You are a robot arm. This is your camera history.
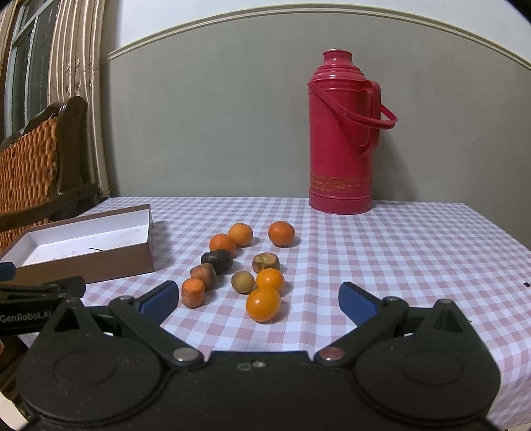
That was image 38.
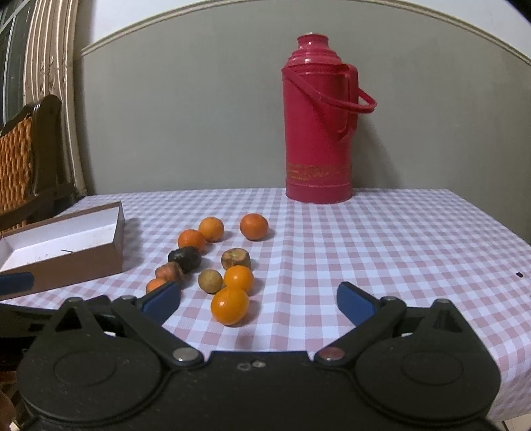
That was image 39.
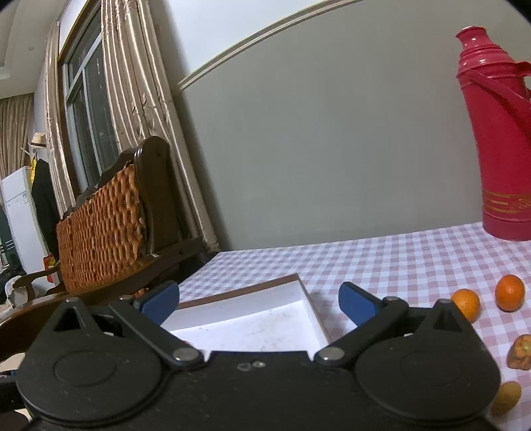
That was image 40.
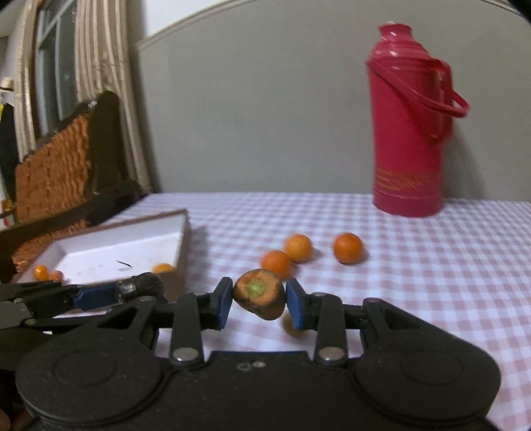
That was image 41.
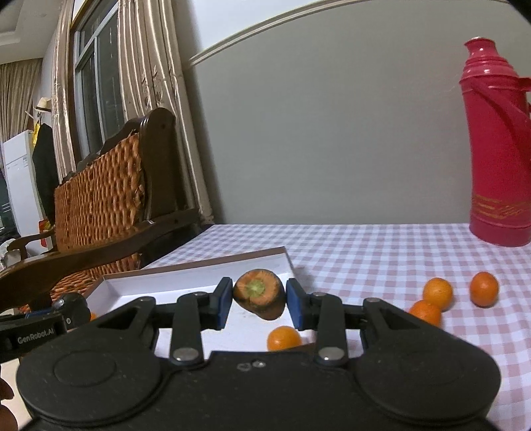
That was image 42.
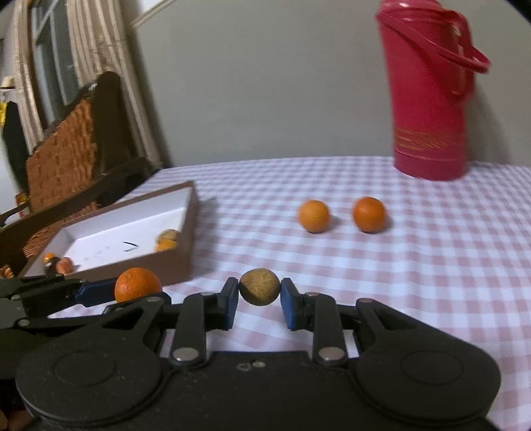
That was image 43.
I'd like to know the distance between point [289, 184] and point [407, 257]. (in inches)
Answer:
10.3 inches
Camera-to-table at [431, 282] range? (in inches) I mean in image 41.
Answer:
9.3 inches
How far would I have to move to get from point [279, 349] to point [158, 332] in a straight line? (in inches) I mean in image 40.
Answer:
9.1 inches
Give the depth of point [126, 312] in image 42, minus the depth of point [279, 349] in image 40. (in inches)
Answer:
-7.2 inches
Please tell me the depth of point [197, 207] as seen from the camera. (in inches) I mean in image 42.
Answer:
30.1 inches
